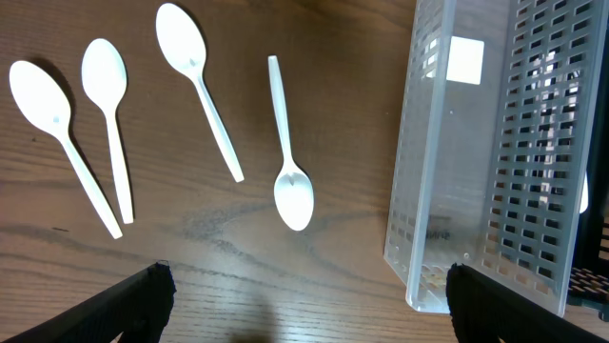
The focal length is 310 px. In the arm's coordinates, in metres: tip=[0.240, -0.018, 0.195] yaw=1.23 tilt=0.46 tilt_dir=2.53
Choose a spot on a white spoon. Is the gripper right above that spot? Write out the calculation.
White spoon: pixel (292, 184)
Going straight down, the gripper lands at: (277, 204)
Gap right in the image ≈ 0.014 m
Gap up in the image ≈ 0.020 m
Image right, in the arm's axes = (cos(yaw), sin(yaw)) = (cos(1.23), sin(1.23)) = (0.334, 0.942)
Image up, in the arm's axes = (-sin(yaw), cos(yaw)) = (-0.942, 0.334)
Move = gap right × image right + gap up × image up = 0.014 × (0.334, 0.942) + 0.020 × (-0.942, 0.334) = (-0.014, 0.020) m
Target = tip + move = (0.240, -0.018) + (-0.014, 0.020) = (0.226, 0.002) m
Length of the move = √((-0.014)² + 0.020²) = 0.024 m
Lined up (within 0.02 m)? 0.024 ≥ 0.02, so no
